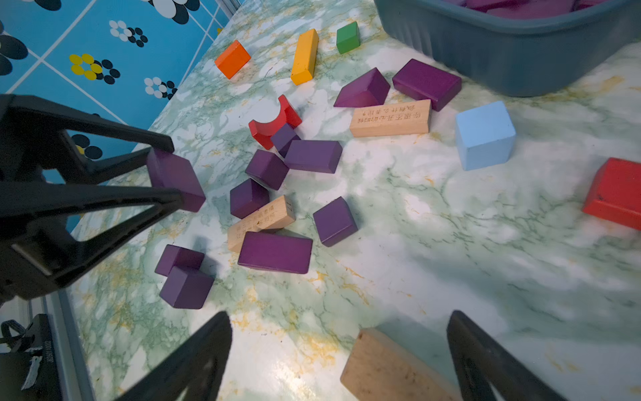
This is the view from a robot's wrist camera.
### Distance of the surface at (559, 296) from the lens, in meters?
around 0.126 m

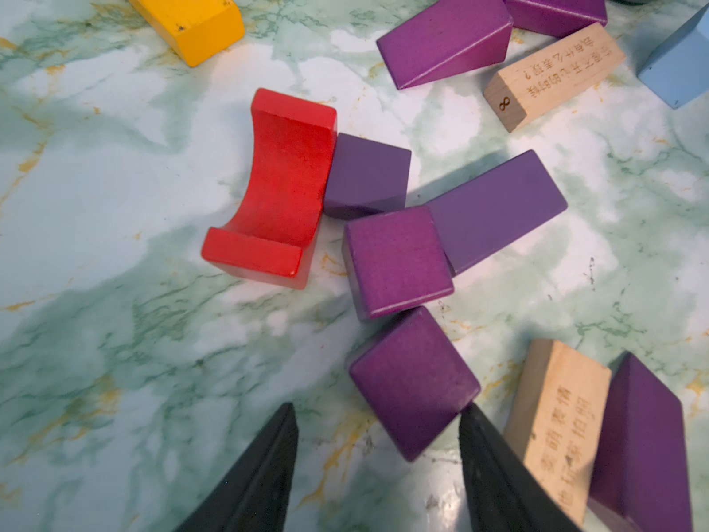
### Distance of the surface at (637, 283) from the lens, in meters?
around 0.133 m

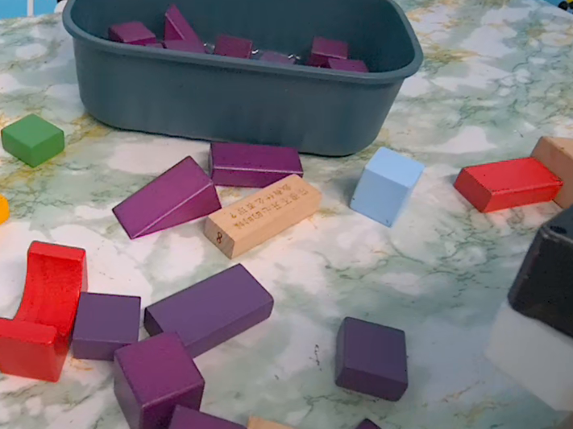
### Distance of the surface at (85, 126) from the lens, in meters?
around 0.385 m

